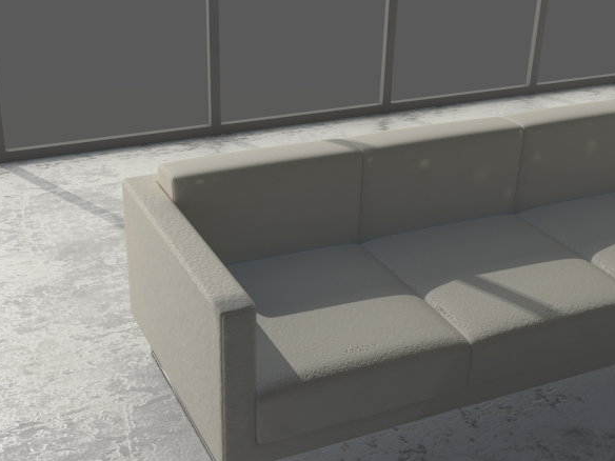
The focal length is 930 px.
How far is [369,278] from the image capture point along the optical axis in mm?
2561

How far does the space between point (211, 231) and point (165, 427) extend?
1.82ft

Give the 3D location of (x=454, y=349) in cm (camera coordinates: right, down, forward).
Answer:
(36, 29, 229)

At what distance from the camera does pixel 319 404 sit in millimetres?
2165

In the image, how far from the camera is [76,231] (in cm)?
363

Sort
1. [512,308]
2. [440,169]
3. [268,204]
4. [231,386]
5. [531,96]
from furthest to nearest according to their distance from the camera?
[531,96]
[440,169]
[268,204]
[512,308]
[231,386]

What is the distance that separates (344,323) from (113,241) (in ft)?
4.90

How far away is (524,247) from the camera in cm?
275

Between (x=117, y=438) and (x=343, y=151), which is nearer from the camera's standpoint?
(x=117, y=438)

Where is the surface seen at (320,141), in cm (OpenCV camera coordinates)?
(4, -26, 274)

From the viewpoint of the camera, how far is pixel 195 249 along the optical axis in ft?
7.30

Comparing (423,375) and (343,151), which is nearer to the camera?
(423,375)

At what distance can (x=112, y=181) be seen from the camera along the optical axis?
4083mm

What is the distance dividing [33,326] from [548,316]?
5.31ft

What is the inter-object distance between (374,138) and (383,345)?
2.46 feet

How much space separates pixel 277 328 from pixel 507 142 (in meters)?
1.03

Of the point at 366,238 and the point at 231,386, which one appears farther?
the point at 366,238

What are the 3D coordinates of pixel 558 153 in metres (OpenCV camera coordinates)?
(0.80, -0.25, 2.99)

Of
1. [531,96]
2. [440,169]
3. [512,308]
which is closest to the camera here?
[512,308]

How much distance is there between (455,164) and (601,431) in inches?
34.6

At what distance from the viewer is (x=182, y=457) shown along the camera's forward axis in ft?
8.02

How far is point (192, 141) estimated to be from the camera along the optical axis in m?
4.55

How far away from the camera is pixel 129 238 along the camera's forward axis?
2.64 m
